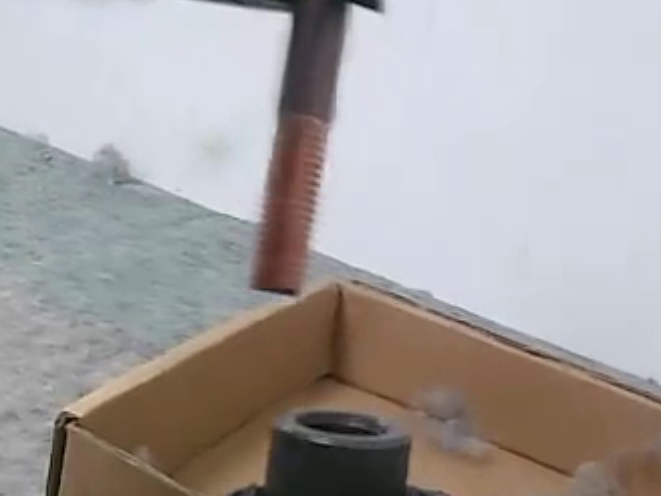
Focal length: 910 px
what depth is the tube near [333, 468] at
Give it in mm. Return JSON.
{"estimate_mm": 113}
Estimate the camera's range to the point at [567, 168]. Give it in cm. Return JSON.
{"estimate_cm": 43.3}
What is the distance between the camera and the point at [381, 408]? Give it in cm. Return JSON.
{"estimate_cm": 35.3}
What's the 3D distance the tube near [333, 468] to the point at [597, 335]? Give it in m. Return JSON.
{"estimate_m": 0.363}
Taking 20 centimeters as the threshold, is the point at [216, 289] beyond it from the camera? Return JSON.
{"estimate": true}
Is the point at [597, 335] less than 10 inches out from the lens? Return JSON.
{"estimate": false}
